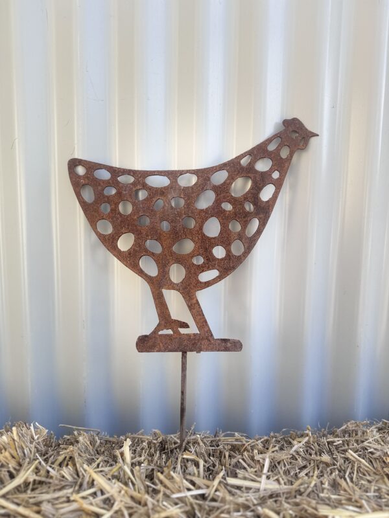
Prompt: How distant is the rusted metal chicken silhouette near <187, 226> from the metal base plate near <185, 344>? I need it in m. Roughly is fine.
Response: Looks like 0.18 m.

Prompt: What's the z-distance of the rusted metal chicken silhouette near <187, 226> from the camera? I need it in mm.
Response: Approximately 585 mm.

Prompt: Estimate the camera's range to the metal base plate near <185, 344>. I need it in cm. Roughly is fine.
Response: About 55 cm from the camera.

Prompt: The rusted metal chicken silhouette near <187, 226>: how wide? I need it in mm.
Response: It's about 357 mm across.

